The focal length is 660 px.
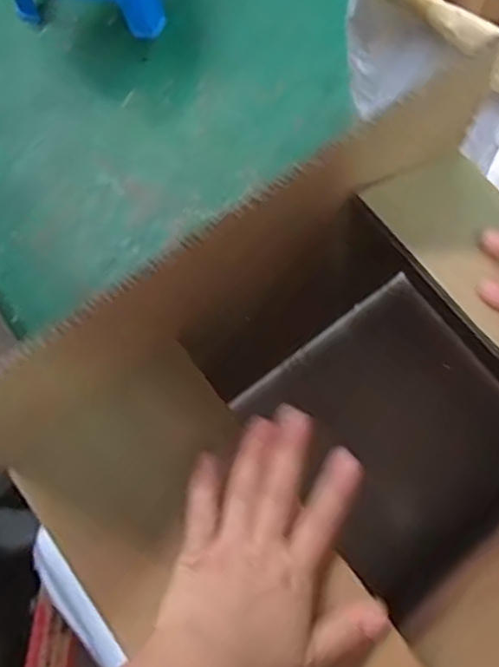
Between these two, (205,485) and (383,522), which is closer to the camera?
(205,485)

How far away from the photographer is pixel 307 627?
0.402 metres

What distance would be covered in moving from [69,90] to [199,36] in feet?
1.218

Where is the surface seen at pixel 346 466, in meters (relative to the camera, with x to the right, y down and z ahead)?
(0.063, 0.082, 0.426)

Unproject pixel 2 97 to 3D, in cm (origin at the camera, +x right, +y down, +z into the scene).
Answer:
(-57.4, -55.7, 157.9)

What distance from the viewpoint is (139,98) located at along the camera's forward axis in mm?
1498

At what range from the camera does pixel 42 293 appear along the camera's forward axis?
1.390m

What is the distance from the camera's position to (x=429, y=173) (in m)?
0.483

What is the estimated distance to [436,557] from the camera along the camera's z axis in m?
0.711

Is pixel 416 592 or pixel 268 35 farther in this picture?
pixel 268 35

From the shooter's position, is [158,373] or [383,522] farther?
[383,522]

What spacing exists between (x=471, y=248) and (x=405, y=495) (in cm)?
36.8

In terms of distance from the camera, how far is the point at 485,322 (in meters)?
0.418

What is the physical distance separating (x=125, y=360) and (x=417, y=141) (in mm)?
263

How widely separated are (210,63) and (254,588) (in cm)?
147.5

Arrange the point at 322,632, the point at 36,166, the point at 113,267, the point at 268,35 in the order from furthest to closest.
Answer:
the point at 268,35 > the point at 36,166 > the point at 113,267 > the point at 322,632

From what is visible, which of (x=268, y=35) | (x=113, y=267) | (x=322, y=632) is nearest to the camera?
(x=322, y=632)

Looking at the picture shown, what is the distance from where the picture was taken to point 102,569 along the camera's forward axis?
0.443m

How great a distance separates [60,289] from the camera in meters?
1.382

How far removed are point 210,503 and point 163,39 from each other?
1.398 meters

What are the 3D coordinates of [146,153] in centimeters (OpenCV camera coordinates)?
(-22.8, -41.1, 150.1)

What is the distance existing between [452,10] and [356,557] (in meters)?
0.624

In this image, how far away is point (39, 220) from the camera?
1.435 metres
